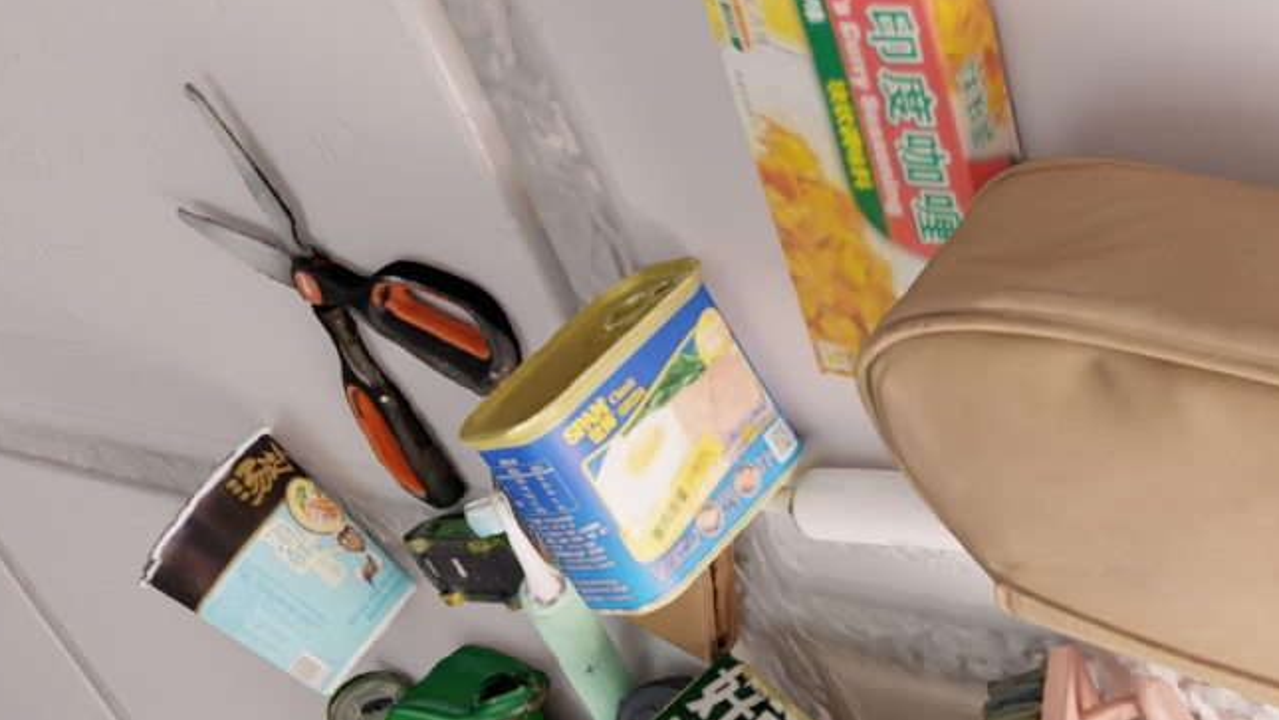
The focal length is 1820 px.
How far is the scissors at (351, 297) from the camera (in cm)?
82.0
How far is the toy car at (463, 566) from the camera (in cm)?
87.3
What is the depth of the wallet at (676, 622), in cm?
77.5
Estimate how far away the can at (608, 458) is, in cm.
63.9
